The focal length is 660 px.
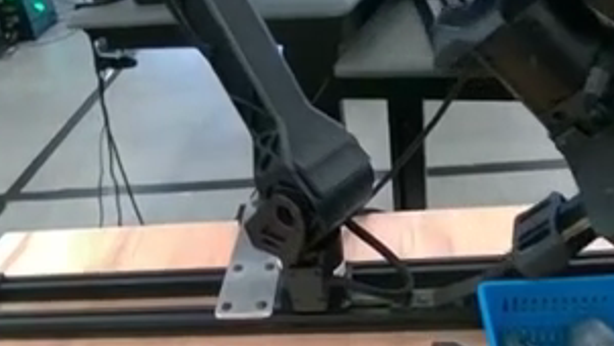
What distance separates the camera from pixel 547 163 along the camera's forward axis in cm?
232.6

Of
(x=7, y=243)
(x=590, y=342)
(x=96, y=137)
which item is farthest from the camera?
(x=96, y=137)

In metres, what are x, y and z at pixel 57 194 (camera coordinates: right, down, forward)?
(-1.017, 0.087, 2.640)

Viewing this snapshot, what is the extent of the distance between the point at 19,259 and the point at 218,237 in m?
0.222

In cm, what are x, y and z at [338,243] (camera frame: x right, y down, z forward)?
(2.5, 5.8, 53.9)

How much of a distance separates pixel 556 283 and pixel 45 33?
482.0 centimetres

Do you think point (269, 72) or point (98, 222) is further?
point (98, 222)

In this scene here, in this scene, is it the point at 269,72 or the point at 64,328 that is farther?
the point at 64,328

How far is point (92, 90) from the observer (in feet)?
11.845

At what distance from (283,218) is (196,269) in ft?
0.492

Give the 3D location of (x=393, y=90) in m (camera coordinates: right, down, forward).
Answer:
(0.109, -0.103, 0.872)

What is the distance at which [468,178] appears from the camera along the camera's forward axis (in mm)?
2298

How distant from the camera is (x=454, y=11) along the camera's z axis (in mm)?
354

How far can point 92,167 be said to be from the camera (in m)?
2.801

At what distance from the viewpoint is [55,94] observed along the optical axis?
11.988 feet

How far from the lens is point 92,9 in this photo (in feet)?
3.400

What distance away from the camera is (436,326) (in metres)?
0.534

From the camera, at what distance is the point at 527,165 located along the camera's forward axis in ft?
7.632

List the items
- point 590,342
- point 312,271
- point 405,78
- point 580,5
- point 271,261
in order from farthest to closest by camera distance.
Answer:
point 405,78 > point 271,261 > point 312,271 > point 590,342 > point 580,5

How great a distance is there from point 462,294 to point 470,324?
0.087 feet

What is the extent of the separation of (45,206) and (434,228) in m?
2.228

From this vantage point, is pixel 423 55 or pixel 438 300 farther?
pixel 423 55

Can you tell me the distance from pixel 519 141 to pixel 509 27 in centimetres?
225.8
